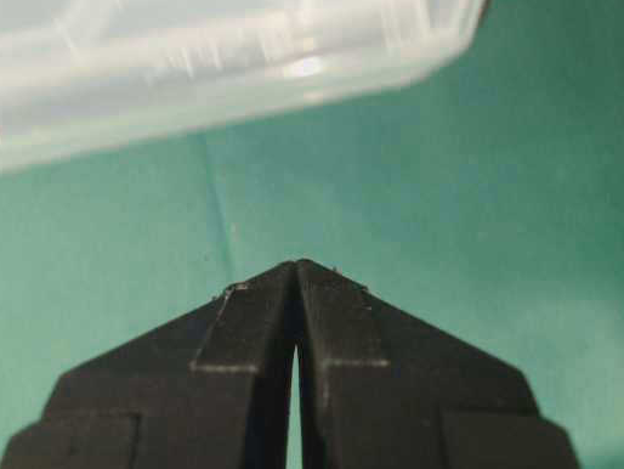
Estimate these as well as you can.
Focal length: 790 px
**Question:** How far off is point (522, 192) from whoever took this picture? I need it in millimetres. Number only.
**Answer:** 303

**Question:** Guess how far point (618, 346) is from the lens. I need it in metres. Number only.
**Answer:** 0.318

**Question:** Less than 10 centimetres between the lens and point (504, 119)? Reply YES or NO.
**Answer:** NO

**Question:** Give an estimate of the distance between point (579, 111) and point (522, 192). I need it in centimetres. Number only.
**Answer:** 3.8

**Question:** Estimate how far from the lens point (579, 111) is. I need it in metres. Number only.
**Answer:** 0.304

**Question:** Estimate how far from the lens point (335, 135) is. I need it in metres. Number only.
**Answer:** 0.285

